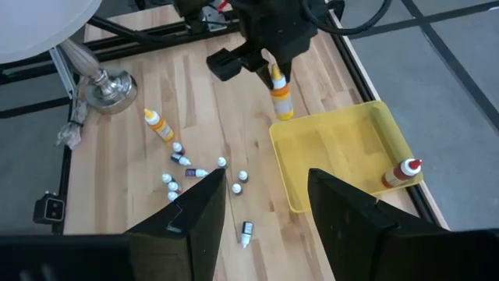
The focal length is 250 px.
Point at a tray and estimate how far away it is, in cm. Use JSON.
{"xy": [342, 156], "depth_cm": 55.9}
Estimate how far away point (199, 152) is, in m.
0.59
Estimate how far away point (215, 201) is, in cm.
8.0
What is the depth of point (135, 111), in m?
0.66
